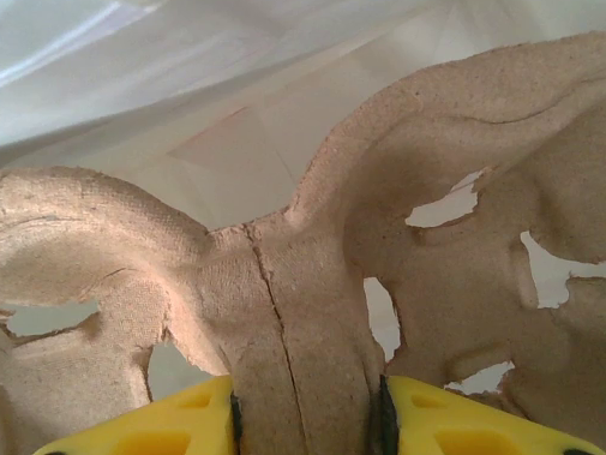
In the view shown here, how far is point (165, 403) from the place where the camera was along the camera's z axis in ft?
0.26

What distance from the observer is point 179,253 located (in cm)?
8.2

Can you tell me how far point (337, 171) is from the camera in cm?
8.4

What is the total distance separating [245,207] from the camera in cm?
33.3

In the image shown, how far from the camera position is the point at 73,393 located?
0.366 feet

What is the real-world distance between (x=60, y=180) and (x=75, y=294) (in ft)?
0.13

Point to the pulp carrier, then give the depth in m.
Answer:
(503,174), 0.113 m

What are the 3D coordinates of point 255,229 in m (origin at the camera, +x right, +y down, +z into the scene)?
(-0.009, 0.000, 0.084)

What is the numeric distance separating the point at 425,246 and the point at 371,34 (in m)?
0.23

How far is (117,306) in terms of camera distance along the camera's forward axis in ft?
0.36

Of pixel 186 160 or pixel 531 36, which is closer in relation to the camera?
pixel 531 36

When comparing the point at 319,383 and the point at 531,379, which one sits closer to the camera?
the point at 319,383

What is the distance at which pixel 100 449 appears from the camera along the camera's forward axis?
65mm

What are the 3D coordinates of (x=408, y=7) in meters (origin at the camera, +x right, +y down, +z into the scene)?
(0.067, -0.139, 0.295)

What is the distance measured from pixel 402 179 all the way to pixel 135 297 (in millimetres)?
67

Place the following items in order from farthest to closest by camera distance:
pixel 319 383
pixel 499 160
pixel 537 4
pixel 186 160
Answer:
pixel 186 160
pixel 537 4
pixel 499 160
pixel 319 383

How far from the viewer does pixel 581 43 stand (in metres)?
0.09
